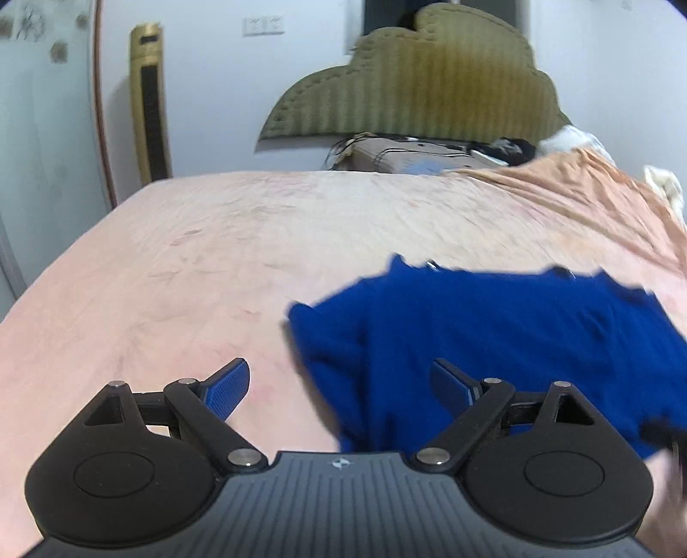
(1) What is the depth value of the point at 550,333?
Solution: The camera is 25.4 cm from the point at 550,333.
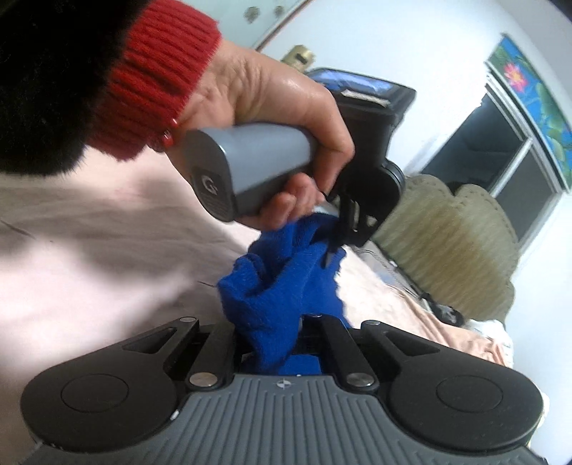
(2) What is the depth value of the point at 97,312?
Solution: The camera is 12.3 cm from the point at 97,312.
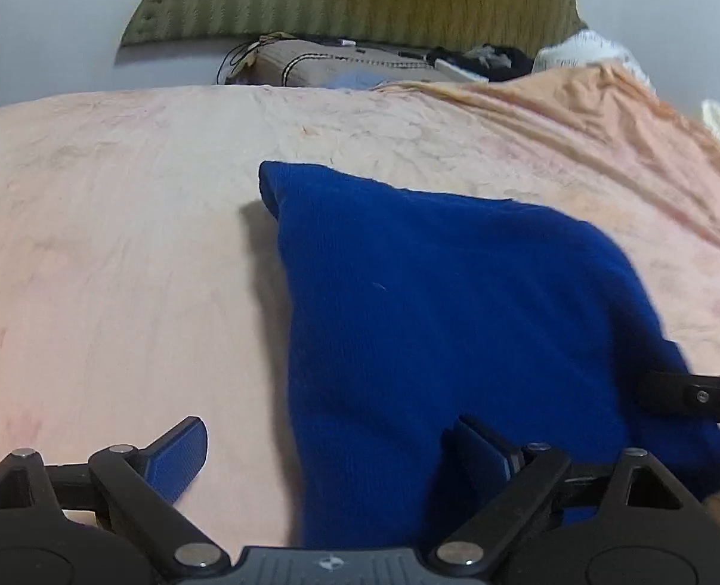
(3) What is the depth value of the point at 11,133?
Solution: The camera is 39.1 cm from the point at 11,133.
